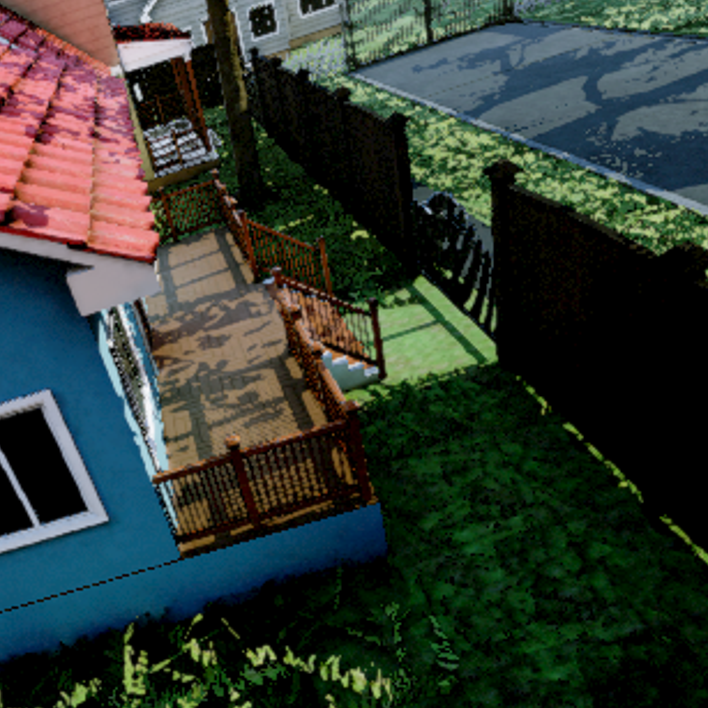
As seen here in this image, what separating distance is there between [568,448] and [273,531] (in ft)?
12.2

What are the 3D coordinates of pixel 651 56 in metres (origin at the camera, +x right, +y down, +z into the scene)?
(7.90, -7.83, 24.38)

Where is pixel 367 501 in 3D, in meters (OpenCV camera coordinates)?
(0.13, 1.45, 7.17)

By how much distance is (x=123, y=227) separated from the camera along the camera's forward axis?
17.7 ft

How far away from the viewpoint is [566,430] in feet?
30.1

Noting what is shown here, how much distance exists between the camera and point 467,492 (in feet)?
27.3

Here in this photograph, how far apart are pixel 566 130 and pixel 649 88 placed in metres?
2.93

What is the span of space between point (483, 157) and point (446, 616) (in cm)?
1448

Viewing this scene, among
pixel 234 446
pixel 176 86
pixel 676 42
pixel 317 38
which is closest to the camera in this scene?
pixel 234 446

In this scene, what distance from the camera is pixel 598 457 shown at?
8634 millimetres

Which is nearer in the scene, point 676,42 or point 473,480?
point 473,480

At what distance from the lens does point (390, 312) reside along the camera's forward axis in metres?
12.7

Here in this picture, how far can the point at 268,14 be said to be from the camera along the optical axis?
38065 mm

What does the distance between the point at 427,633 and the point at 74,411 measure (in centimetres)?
371

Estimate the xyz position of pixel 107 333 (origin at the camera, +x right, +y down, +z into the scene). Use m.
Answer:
(-2.21, -0.19, 6.51)

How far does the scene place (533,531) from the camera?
763 cm

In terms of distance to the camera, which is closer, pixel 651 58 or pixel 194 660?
pixel 194 660

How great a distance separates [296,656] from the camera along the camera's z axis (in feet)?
21.9

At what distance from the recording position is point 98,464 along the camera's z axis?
613cm

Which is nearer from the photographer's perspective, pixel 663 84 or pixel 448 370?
pixel 448 370

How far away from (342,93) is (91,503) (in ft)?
36.8

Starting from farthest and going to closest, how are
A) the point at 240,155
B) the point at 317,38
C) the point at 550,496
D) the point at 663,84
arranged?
1. the point at 317,38
2. the point at 663,84
3. the point at 240,155
4. the point at 550,496

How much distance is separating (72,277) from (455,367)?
6.51 meters
